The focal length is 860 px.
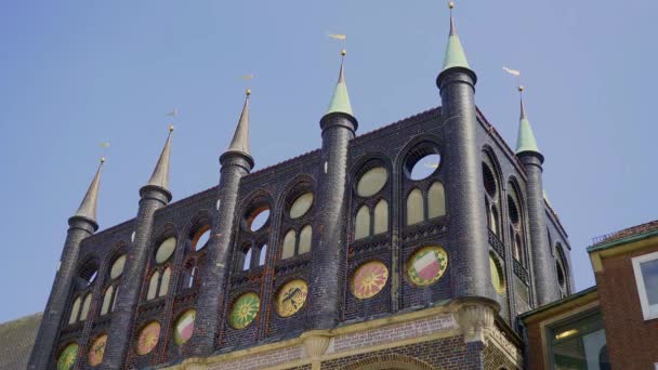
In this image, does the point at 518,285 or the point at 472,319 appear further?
the point at 518,285

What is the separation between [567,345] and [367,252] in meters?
7.05

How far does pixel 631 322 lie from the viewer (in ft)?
73.0

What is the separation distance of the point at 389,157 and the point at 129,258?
40.0 feet

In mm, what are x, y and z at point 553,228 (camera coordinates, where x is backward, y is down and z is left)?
(-36312, 1854, -9499)

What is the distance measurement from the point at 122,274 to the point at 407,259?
1343 cm

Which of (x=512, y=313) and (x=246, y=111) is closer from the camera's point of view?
(x=512, y=313)

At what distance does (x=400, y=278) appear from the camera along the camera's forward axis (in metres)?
27.4

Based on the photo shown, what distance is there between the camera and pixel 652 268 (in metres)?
22.7

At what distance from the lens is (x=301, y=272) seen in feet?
98.7

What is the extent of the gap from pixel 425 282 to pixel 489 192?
232 inches

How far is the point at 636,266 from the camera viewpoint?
904 inches

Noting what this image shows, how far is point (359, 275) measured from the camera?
28.6 metres

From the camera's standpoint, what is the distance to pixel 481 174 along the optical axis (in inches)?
1123

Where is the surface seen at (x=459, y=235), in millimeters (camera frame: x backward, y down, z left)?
(-26594, 1559, -4040)

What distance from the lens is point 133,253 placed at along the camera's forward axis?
117 feet

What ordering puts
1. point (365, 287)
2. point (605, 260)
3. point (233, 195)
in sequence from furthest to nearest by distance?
1. point (233, 195)
2. point (365, 287)
3. point (605, 260)

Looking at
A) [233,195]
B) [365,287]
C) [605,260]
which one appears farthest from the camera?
[233,195]

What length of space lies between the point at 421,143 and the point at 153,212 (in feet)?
42.7

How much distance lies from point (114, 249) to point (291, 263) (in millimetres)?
10453

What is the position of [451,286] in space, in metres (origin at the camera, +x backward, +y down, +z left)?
(-25.98, 3.06, -3.72)

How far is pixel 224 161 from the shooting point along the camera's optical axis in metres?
35.3

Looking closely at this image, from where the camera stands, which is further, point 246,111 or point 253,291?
point 246,111
